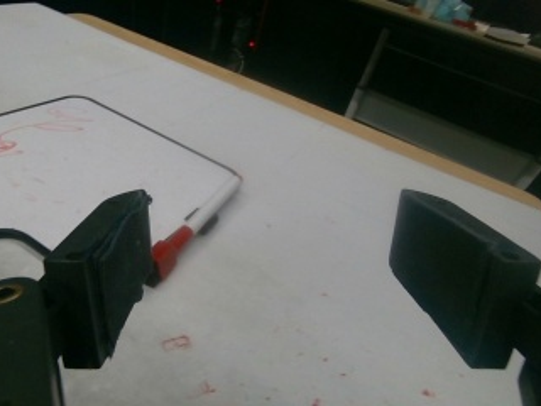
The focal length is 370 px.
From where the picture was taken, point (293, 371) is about 19.0 centimeters away.
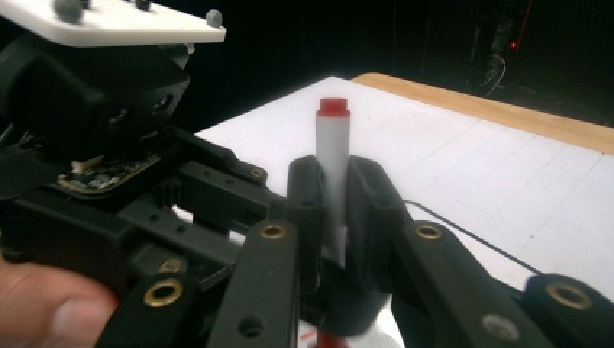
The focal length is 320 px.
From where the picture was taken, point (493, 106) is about 44.4 centimeters away.
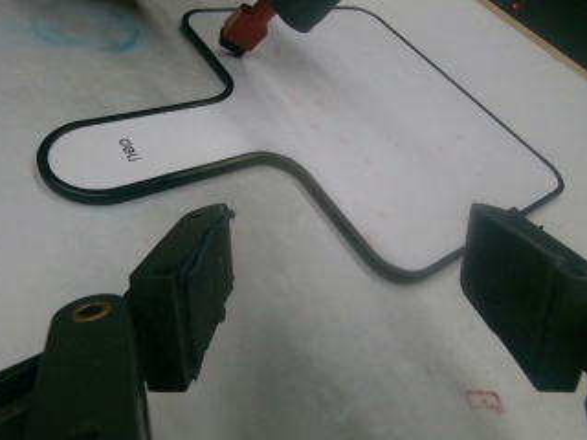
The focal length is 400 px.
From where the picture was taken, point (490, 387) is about 13.8 centimeters away.
